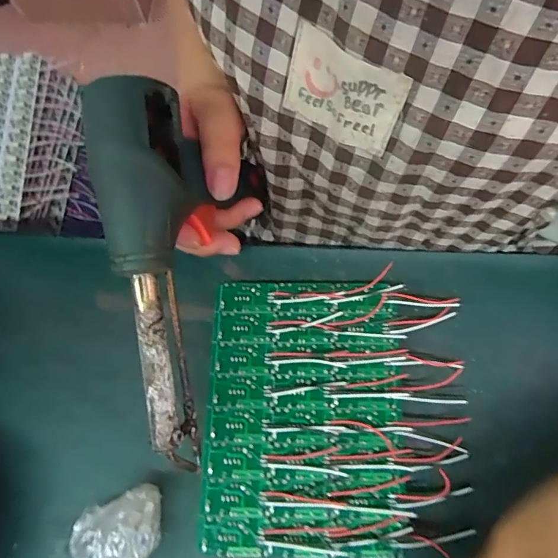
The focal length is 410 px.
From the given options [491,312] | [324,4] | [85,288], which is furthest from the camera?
[85,288]

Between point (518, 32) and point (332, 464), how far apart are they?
0.214m

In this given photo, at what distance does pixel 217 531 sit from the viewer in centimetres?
21.6

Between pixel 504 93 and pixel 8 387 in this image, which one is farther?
pixel 8 387

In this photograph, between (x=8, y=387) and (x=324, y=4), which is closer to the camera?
(x=324, y=4)

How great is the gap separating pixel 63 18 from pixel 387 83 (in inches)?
66.82

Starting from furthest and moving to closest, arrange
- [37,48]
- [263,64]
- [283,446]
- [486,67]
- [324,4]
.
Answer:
[37,48], [283,446], [263,64], [324,4], [486,67]

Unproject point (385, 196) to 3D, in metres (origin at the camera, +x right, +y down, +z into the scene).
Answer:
(0.060, -0.045, 0.225)

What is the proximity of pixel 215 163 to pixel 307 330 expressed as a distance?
0.358ft

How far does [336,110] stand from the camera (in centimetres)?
19.9

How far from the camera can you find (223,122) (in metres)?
0.231

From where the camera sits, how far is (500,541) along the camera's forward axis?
156 mm

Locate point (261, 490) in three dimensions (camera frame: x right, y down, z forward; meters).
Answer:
(-0.009, 0.117, 0.221)

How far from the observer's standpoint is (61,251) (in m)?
0.293

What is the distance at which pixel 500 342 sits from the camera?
249mm

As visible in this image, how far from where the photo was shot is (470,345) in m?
0.248

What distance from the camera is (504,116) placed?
162mm

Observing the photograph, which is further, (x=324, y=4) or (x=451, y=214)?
(x=451, y=214)

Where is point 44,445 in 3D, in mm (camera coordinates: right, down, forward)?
(-146, 105, 260)

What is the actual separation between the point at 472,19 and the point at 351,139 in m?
0.069

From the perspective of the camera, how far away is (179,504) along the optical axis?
0.779 ft

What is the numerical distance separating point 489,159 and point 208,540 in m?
0.237

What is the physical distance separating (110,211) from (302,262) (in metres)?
0.129
